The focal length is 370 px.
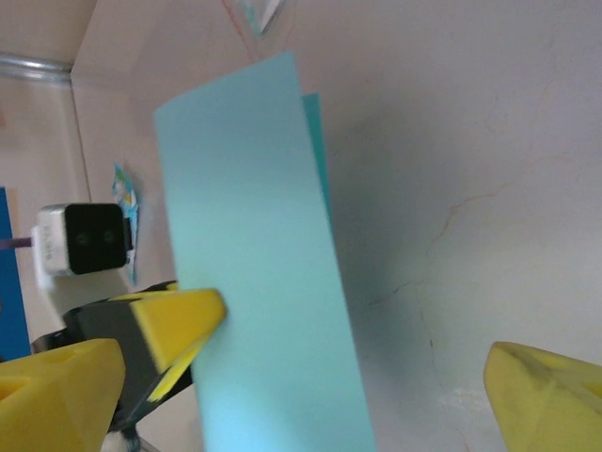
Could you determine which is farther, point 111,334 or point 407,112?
point 407,112

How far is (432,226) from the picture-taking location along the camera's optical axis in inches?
7.76

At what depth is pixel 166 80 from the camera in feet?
1.360

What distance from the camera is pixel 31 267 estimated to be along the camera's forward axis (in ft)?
2.194

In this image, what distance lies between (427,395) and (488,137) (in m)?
0.145

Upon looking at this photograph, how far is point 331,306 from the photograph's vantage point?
0.154 metres

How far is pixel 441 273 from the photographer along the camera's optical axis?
0.196 meters

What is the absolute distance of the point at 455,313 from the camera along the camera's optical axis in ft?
0.632

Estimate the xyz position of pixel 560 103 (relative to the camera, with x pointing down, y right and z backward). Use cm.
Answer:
(-5.0, 10.7, -15.0)

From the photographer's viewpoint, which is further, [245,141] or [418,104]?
[418,104]

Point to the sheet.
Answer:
(260, 282)

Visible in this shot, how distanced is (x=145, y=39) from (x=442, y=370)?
47.4cm

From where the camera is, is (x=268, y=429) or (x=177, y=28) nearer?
(x=268, y=429)

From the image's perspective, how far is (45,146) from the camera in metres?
0.724

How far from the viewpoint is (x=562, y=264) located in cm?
15.5

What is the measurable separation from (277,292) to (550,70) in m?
0.148

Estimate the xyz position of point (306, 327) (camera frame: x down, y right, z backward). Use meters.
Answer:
(0.043, 0.003, -0.159)

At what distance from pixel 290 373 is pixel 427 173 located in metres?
0.122
